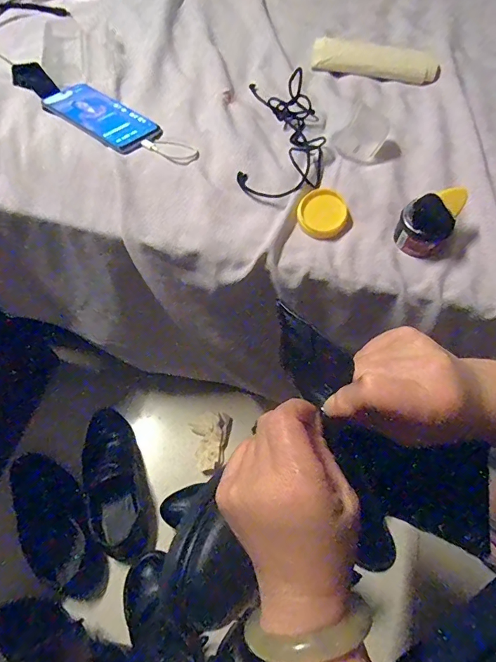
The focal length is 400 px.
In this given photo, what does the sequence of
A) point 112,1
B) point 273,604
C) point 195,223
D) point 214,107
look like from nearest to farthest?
point 273,604 < point 195,223 < point 214,107 < point 112,1

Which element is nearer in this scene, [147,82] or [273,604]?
[273,604]

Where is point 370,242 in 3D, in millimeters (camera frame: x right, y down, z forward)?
(141, -102, 463)

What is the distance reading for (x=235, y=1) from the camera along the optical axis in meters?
0.716

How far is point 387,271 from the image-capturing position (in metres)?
0.445

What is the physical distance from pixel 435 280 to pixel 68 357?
2.320ft

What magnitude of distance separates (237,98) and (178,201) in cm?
20.5

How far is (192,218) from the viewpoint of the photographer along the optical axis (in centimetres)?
48.5

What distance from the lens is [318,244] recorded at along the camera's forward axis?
1.520ft

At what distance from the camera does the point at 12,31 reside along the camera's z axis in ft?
2.140

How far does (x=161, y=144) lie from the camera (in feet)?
1.680

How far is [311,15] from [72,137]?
0.479 m

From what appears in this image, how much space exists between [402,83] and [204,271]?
408 millimetres

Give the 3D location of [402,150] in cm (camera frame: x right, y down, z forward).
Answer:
(19.8, -23.2, 51.9)

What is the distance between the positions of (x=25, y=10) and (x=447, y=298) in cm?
79.2

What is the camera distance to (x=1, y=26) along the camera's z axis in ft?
2.158

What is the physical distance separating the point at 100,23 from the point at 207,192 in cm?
42.8

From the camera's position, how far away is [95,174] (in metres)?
0.496

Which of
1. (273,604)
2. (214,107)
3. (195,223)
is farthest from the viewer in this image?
(214,107)

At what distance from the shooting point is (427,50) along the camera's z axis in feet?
1.993

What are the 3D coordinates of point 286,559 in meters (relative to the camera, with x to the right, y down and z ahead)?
(0.021, 0.124, 0.220)

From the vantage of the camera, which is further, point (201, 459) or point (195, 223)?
point (201, 459)

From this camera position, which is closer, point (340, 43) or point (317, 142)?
point (317, 142)
